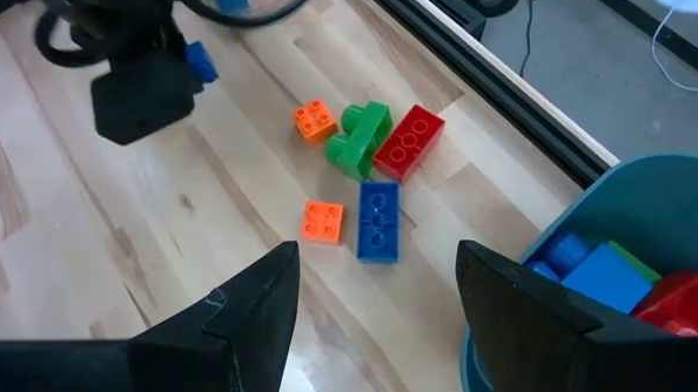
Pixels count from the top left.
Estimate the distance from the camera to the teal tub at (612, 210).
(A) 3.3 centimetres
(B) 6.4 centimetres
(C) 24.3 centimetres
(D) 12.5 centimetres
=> C
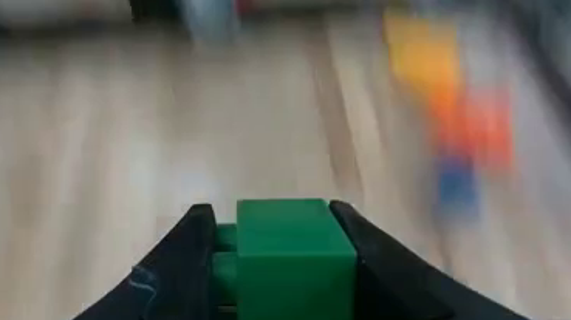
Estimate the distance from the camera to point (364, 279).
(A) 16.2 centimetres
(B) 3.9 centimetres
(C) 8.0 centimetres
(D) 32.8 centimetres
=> C
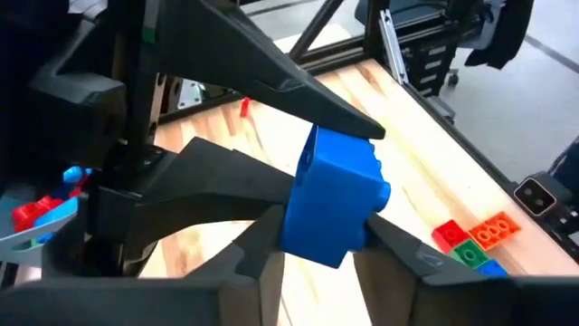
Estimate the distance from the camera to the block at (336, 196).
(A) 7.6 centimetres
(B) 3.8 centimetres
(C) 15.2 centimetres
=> A
